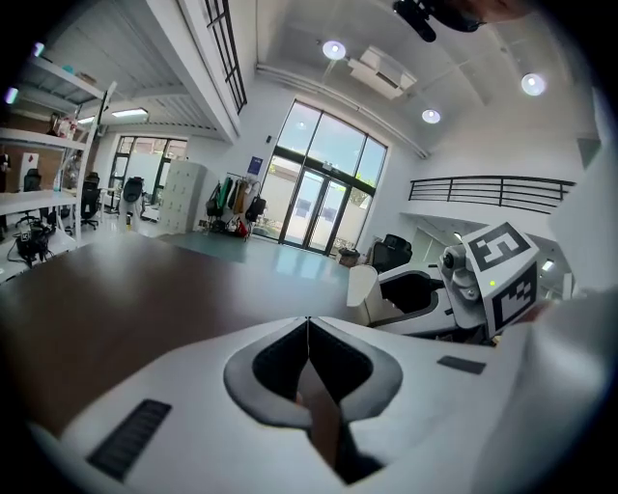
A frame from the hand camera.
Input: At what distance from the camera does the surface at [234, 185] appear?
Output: Depth: 326.9 cm.
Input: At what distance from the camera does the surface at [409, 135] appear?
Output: Depth: 383.1 cm.
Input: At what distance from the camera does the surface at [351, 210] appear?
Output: Depth: 475.3 cm.
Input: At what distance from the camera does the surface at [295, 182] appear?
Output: Depth: 414.6 cm.
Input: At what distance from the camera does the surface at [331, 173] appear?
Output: Depth: 429.2 cm.
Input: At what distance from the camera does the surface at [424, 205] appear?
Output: Depth: 402.9 cm.
